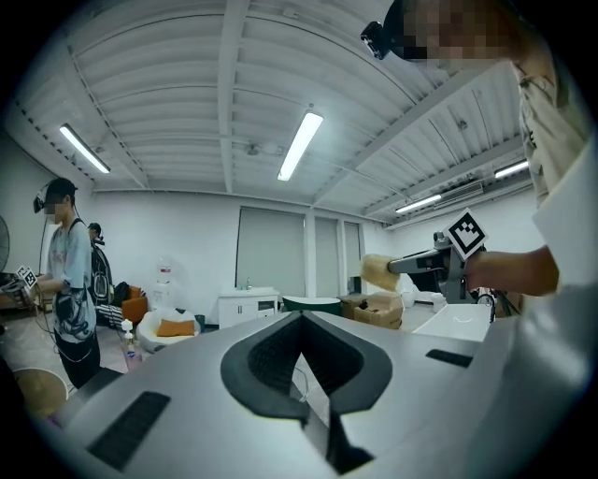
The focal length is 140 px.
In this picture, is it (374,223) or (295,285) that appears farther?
(374,223)

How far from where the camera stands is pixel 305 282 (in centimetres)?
327.2

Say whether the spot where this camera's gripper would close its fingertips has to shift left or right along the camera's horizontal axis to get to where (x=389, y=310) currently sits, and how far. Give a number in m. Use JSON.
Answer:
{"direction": "right", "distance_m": 1.561}

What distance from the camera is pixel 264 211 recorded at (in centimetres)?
320.3

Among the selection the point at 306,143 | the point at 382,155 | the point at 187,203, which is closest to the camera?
the point at 306,143

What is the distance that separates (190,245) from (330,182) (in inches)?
119.53

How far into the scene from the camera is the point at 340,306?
109.41 inches

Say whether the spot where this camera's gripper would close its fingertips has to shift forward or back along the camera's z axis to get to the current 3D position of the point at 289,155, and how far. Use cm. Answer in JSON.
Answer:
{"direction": "forward", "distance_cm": 148.6}

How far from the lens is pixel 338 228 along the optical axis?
3.928m

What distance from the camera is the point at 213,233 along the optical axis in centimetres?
259.9

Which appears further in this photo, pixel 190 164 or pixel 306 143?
pixel 190 164

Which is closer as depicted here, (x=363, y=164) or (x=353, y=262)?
(x=363, y=164)

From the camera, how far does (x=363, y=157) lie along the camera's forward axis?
73.14 inches

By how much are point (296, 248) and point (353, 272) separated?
1.927m

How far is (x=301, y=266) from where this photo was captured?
10.866 feet

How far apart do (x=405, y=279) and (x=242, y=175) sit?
5.286 m

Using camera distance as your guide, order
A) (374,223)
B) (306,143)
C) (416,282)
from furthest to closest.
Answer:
(374,223), (306,143), (416,282)

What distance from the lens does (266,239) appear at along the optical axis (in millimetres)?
3097

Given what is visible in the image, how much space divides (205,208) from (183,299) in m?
1.866

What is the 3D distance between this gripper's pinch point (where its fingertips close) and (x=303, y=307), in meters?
2.460

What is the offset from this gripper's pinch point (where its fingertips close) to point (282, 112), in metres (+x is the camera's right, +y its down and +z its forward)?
(-0.201, -1.557, 1.177)

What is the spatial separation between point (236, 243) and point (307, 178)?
1947 millimetres

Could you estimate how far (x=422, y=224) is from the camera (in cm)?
380.4

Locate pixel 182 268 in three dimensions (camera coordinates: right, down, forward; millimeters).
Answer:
(-2201, 494, 2205)

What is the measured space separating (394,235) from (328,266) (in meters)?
3.192

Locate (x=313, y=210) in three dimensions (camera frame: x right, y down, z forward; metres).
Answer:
(0.368, -0.829, 3.611)

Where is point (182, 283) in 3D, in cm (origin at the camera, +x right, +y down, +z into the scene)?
(-218.3, 75.3, 215.5)
